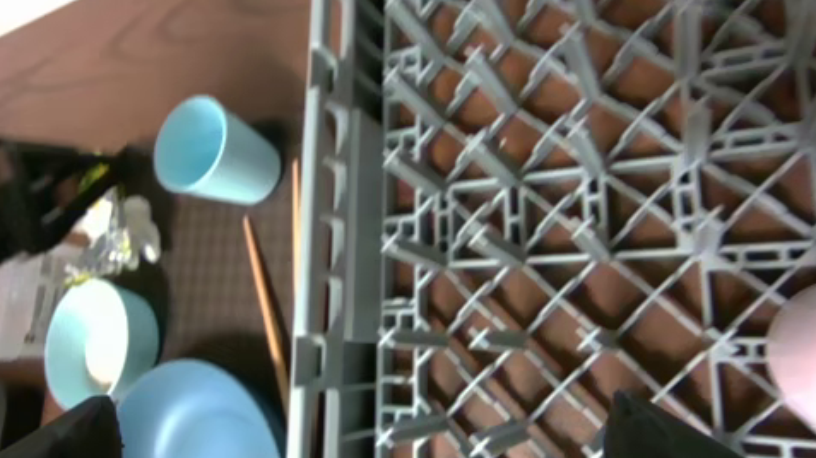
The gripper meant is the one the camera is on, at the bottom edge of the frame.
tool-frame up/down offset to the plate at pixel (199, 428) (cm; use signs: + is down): 26.9
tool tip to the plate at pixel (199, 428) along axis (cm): 28.6
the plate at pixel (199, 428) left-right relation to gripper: left
